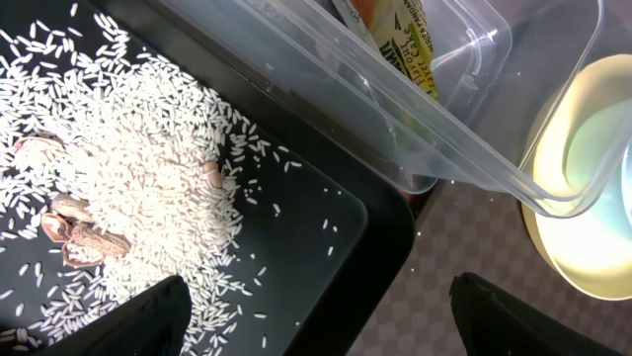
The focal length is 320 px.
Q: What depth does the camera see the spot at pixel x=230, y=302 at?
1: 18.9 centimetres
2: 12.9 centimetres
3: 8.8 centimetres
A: 1
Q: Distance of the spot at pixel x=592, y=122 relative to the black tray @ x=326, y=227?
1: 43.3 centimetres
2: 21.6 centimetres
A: 2
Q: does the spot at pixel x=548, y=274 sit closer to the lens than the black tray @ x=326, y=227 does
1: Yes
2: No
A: 2
